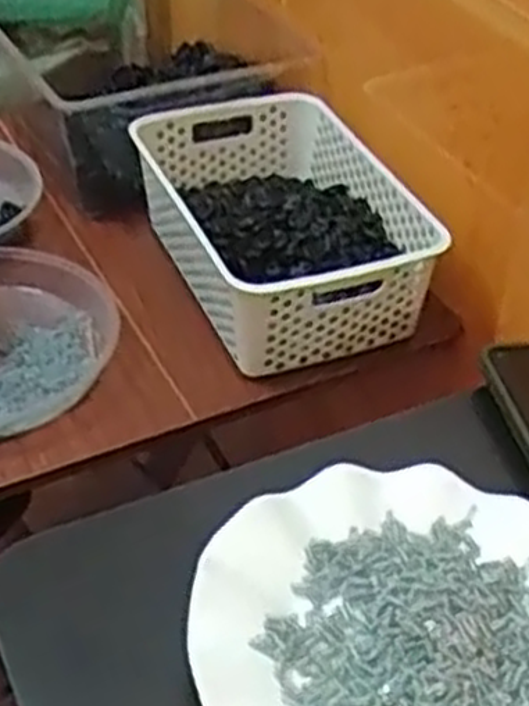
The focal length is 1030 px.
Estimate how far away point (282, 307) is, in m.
0.948
